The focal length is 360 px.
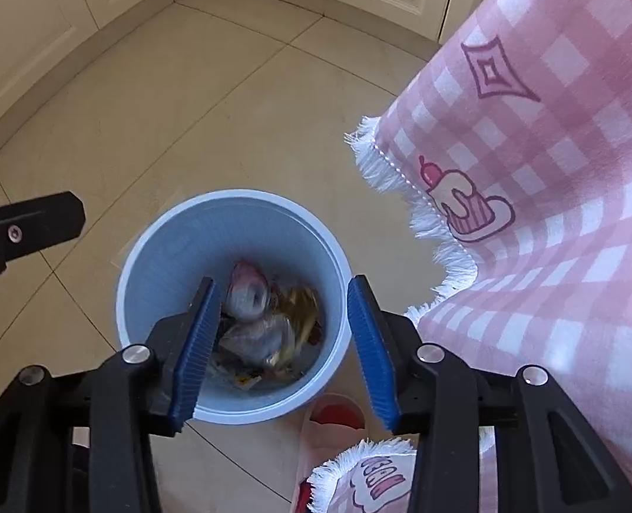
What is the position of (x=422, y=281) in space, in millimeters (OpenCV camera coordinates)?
(189, 48, 633)

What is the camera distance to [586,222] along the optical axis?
10.0 cm

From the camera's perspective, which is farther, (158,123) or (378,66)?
(378,66)

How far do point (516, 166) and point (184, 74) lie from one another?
88.8 centimetres

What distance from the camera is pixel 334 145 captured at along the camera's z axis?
72.0 centimetres

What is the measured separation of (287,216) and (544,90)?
0.319 m

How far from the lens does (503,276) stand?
149mm

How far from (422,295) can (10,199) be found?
95.9cm

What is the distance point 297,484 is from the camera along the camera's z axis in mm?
499

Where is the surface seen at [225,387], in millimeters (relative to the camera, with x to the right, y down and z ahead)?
(-130, 203, 516)

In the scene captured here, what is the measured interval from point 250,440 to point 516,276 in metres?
0.530

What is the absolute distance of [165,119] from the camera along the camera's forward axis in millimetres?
739

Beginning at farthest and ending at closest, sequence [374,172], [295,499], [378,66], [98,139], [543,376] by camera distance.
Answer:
[378,66] → [98,139] → [295,499] → [374,172] → [543,376]

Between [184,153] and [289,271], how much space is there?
384 mm

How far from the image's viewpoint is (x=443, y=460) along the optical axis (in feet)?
0.178

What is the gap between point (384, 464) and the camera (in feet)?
0.740

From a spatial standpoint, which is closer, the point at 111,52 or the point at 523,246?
the point at 523,246

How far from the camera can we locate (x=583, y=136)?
8.6cm

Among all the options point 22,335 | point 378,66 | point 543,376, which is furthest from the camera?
point 378,66

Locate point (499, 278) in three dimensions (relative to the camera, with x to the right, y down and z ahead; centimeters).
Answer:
(8.4, 1.3, 15.3)

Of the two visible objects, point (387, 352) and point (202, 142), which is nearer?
point (387, 352)

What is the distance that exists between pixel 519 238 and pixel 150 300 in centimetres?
38.7

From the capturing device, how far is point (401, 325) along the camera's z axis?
9.6cm
